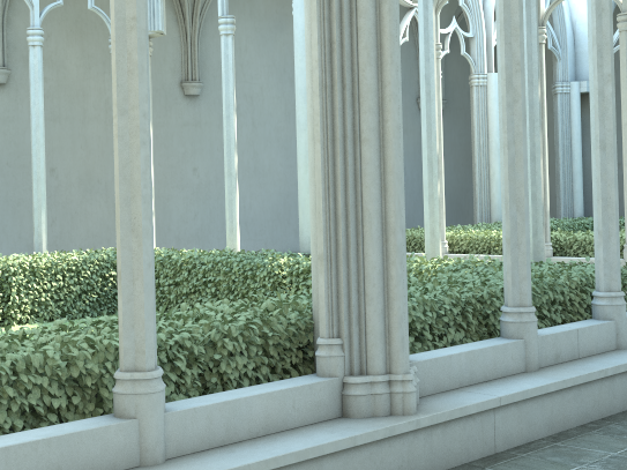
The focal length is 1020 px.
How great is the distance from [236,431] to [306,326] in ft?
3.78

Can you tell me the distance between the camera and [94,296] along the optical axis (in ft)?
44.2

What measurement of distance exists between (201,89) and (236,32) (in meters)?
1.67

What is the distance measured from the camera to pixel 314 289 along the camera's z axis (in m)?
6.25

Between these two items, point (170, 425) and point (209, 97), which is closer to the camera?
point (170, 425)

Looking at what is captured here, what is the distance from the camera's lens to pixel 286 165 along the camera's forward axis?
23516 mm

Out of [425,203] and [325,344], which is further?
[425,203]

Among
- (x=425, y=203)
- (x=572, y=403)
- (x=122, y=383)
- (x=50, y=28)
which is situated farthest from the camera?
(x=50, y=28)

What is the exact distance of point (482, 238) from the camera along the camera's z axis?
17.0 metres

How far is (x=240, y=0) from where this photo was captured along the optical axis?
22.4m

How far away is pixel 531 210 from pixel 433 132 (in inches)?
59.7

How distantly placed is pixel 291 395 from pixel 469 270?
4.55 metres

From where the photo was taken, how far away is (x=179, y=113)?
835 inches

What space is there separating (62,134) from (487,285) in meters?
12.9

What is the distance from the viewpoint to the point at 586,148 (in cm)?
2474

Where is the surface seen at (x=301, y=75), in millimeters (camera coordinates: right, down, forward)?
(-140, -1926, 12327)

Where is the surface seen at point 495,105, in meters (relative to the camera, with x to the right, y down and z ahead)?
(3.80, -2.71, 21.66)

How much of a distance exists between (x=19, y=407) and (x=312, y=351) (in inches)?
77.2

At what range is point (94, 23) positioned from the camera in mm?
19617

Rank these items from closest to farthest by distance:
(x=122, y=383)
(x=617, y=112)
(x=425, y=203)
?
(x=122, y=383) < (x=425, y=203) < (x=617, y=112)

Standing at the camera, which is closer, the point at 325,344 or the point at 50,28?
the point at 325,344

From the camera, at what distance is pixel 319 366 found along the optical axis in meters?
5.92

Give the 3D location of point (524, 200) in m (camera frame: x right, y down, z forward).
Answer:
(1.47, -0.25, 7.29)
